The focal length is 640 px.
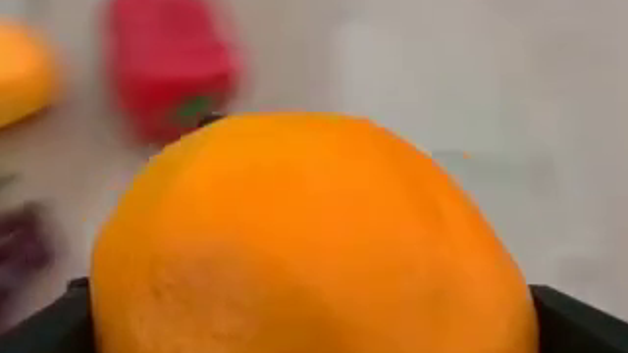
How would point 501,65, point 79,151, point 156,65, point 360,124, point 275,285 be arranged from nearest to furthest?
point 275,285
point 360,124
point 156,65
point 79,151
point 501,65

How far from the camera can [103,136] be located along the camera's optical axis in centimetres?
34.6

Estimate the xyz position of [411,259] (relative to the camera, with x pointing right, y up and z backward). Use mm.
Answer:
(12, -11, -82)

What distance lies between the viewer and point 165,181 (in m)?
0.089

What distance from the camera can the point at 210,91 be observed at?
0.312 m

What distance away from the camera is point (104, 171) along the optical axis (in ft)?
1.099

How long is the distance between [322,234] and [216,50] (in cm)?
24.9

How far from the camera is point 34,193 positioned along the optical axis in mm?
321

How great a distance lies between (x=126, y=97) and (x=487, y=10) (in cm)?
25.5

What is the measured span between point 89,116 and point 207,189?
0.959 feet

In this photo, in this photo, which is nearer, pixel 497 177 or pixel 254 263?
pixel 254 263

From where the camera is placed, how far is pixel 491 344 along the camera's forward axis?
0.082 meters

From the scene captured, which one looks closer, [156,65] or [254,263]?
[254,263]

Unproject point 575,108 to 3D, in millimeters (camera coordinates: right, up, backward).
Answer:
(158, 41, -405)

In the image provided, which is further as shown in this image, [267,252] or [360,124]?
[360,124]

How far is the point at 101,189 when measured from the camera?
0.329 m

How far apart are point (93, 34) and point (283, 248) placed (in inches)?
13.65

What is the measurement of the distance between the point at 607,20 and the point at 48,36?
1.208 feet

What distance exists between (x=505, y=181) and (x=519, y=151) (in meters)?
0.024

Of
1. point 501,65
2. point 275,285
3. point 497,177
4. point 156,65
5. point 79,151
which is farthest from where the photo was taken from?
point 501,65

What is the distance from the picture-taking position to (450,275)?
3.27 inches

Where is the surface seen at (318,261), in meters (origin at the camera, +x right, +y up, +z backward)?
(0.000, -0.011, -0.079)

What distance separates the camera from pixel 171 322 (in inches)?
3.04
